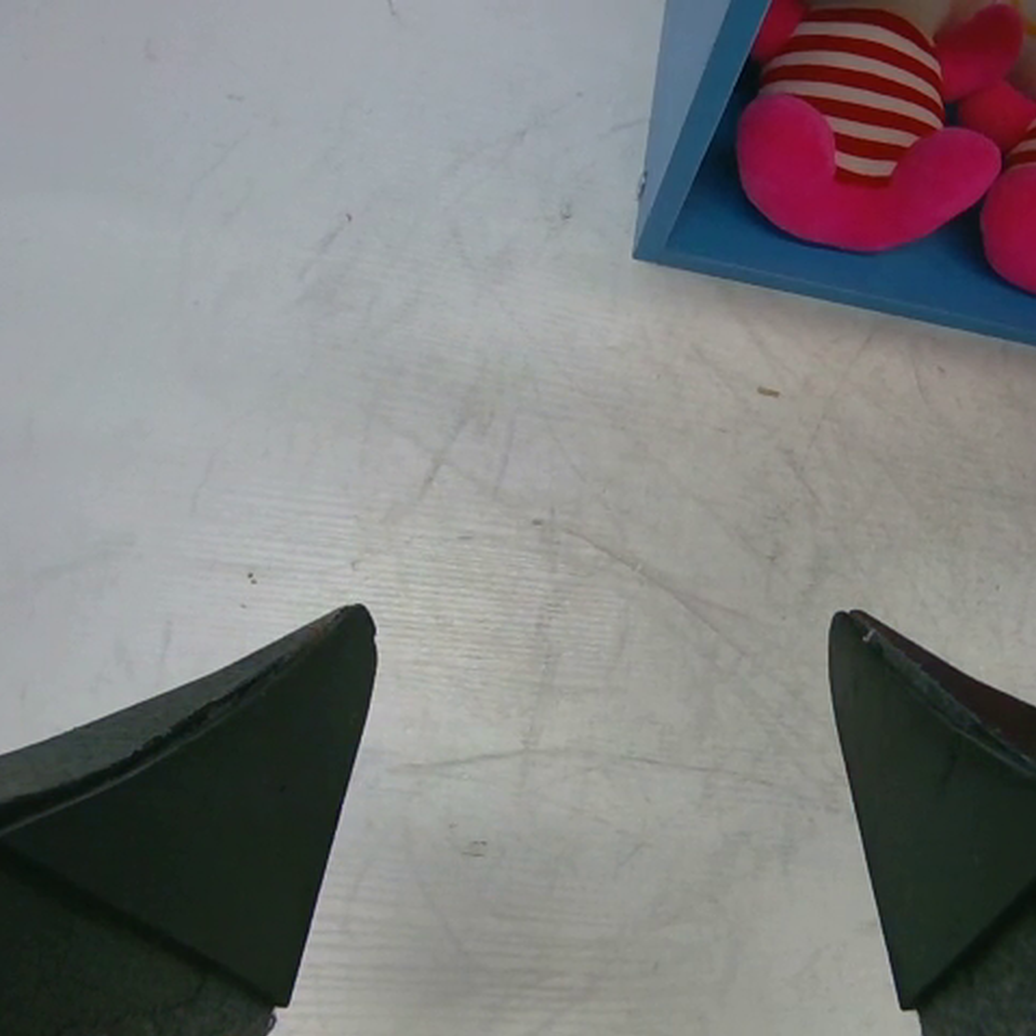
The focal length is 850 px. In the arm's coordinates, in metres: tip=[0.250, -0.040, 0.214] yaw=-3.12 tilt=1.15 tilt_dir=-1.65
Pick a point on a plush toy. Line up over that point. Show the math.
Plush toy: pixel (851, 161)
Spot straight below the gripper: (523, 694)
Gap right in the image ≈ 0.120 m
Gap up in the image ≈ 0.213 m
Image right, in the arm's axes = (cos(yaw), sin(yaw)) = (cos(-3.12), sin(-3.12)) = (-1.000, -0.022)
Image up, in the arm's axes = (-sin(yaw), cos(yaw)) = (0.022, -1.000)
Move = gap right × image right + gap up × image up = 0.120 × (-1.000, -0.022) + 0.213 × (0.022, -1.000) = (-0.115, -0.216) m
Goal = tip + move = (0.250, -0.040) + (-0.115, -0.216) = (0.135, -0.256) m
Length of the move = √((-0.115)² + (-0.216)²) = 0.245 m
Lined up already (within 0.02 m)? 0.245 ≥ 0.02, so no
